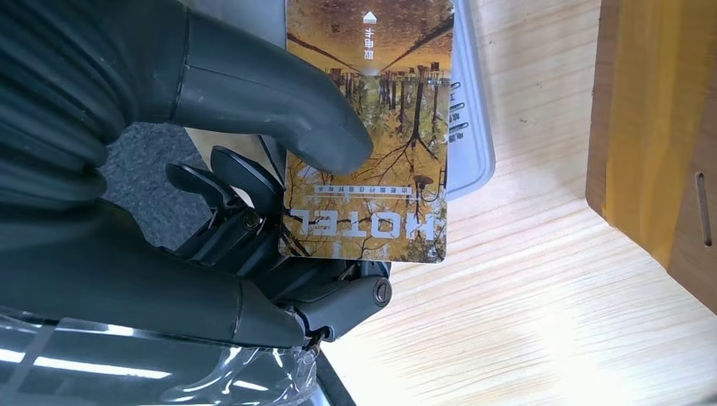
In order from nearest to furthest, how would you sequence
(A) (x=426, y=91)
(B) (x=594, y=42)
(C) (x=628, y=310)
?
(A) (x=426, y=91)
(B) (x=594, y=42)
(C) (x=628, y=310)

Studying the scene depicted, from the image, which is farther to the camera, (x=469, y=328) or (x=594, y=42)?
(x=469, y=328)

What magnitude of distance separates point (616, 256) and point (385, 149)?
0.647 feet

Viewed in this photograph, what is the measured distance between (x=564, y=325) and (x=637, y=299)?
0.165 ft

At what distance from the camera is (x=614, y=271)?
0.777 ft

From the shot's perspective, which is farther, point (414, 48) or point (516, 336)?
point (516, 336)

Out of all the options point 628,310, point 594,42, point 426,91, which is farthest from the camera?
point 628,310

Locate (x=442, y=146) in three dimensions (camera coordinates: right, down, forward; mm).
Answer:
(29, -20, 123)

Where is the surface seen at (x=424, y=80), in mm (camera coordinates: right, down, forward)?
(23, -43, 124)

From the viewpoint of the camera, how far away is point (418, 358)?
0.867ft

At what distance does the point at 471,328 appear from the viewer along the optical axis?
254 mm

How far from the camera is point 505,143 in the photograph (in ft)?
0.645

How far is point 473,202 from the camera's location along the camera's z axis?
21.1 cm

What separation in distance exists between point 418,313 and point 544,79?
0.159 meters

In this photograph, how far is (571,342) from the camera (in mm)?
262

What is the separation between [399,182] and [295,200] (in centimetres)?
3.6

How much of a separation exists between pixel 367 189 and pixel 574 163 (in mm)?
144

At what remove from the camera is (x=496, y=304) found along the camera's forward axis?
0.246m

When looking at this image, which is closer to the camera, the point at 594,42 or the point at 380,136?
the point at 380,136

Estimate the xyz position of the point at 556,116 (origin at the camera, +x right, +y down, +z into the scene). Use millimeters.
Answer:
(105, -48, 192)

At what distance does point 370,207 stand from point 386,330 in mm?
153

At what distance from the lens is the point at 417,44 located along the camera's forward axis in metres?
0.124

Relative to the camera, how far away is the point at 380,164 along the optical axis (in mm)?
124
